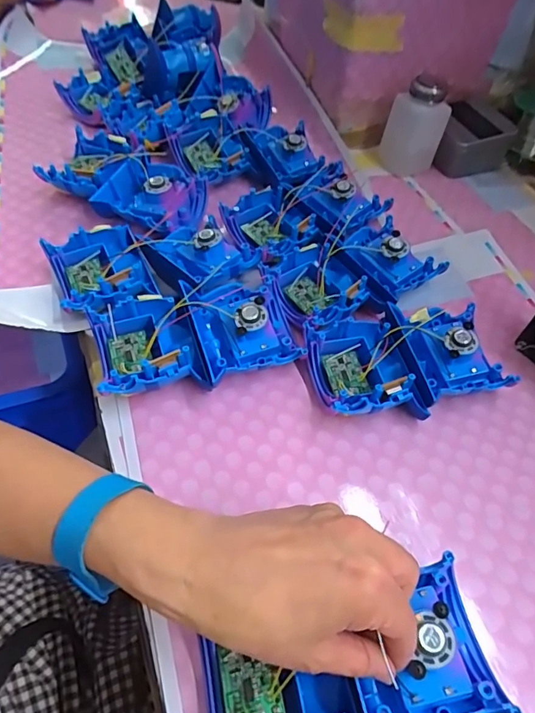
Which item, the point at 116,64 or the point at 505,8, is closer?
the point at 505,8

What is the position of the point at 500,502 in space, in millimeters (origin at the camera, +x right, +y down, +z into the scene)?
(169, 106, 348)

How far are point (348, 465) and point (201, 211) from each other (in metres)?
0.31

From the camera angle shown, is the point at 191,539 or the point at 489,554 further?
the point at 489,554

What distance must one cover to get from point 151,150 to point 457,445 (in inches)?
16.88

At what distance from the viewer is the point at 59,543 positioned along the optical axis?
0.23m

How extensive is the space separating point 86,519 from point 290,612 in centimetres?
10.4

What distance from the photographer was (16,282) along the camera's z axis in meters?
0.44

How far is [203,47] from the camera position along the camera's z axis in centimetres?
66.0

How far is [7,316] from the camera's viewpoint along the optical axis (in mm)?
399

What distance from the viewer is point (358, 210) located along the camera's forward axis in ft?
1.62

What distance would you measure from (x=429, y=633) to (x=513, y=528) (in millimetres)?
123

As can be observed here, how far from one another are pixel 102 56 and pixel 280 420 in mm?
560

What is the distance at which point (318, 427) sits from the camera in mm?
373

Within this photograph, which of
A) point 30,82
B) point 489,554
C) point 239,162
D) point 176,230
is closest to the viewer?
point 489,554

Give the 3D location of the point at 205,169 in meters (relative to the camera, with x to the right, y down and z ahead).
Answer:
(-0.066, -0.198, 0.510)

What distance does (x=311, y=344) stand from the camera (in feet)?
1.28

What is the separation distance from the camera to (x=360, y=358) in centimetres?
39.2

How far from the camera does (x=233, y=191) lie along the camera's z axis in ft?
1.79

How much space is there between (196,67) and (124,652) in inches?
24.75

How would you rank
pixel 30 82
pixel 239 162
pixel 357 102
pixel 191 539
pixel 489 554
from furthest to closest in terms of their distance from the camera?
pixel 30 82 > pixel 357 102 > pixel 239 162 > pixel 489 554 > pixel 191 539

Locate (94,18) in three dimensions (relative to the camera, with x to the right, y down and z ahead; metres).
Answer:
(-0.327, -0.639, 0.904)

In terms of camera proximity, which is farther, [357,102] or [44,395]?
[357,102]
